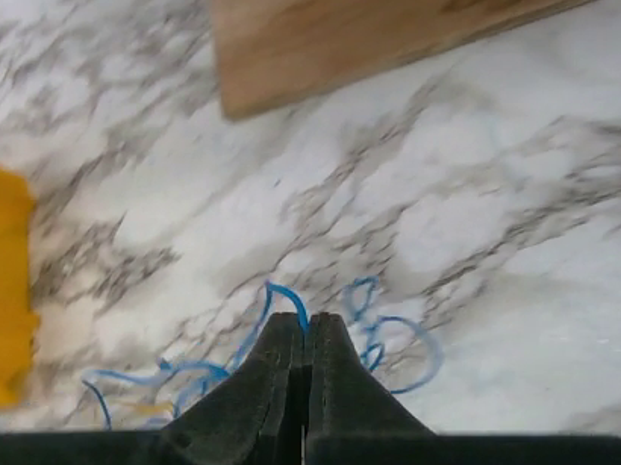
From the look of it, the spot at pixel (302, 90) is 37.5cm from the camera.
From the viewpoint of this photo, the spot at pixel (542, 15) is 33.7cm away.
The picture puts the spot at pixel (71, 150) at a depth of 45.0cm.
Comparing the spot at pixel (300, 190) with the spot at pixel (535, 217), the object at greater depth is the spot at pixel (300, 190).
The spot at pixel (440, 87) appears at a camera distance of 35.3cm.
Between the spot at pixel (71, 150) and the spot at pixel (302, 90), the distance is 19.0cm.
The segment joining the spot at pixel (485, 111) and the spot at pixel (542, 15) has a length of 6.4cm.
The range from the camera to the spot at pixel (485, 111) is 33.8cm.
